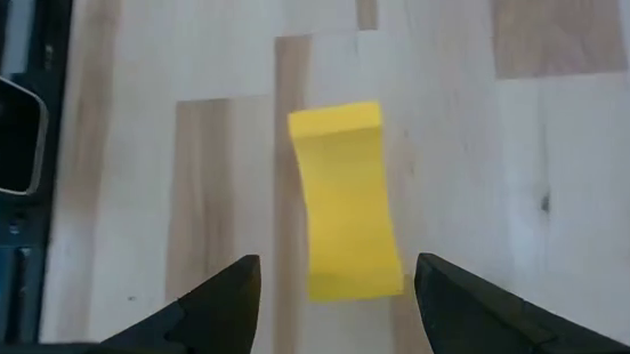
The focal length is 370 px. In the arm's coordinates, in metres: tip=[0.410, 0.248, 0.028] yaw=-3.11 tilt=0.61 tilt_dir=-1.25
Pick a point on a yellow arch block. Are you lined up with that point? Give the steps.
Yellow arch block: at (345, 200)
Spot straight below the gripper: (341, 272)
Offset right in the picture ≈ 0.002 m
Offset up in the picture ≈ 0.024 m
Picture right, in the arm's axes = (cos(yaw), sin(yaw)) = (cos(-3.11), sin(-3.11)) = (-1.000, -0.032)
Picture up, in the arm's axes = (-sin(yaw), cos(yaw)) = (0.032, -1.000)
Move = offset right * picture right + offset up * picture up = 0.002 * (-1.000, -0.032) + 0.024 * (0.032, -1.000) = (-0.001, -0.024) m
Target = tip + move = (0.410, 0.248) + (-0.001, -0.024) = (0.409, 0.224) m
Distance to move = sqrt((-0.001)^2 + (-0.024)^2) = 0.024 m
Lined up (within 0.02 m)? 0.024 >= 0.02, so no
